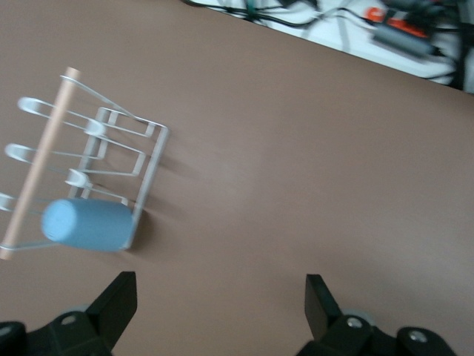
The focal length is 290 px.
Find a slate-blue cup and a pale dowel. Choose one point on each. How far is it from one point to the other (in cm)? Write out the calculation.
Slate-blue cup: pixel (87, 225), depth ~ 37.4 cm
Pale dowel: pixel (41, 159), depth ~ 35.3 cm
Offset across the image ~ 9.6 cm
Depth offset = 37.4 - 35.3 = 2.1 cm
Straight-line distance = sqrt(offset across the image**2 + depth offset**2) = sqrt(9.6**2 + 2.1**2) = 9.8 cm
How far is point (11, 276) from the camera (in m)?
0.532
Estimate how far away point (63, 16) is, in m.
0.569
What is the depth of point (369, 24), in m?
0.482
